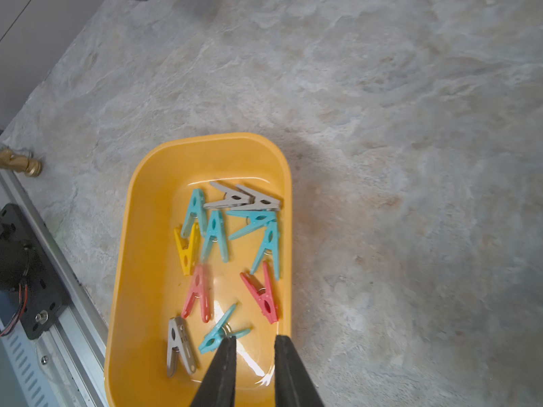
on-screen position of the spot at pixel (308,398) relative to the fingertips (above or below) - below
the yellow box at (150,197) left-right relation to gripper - left
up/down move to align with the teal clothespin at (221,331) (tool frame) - 0.117 m down
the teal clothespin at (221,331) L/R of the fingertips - left
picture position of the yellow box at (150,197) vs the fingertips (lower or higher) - higher
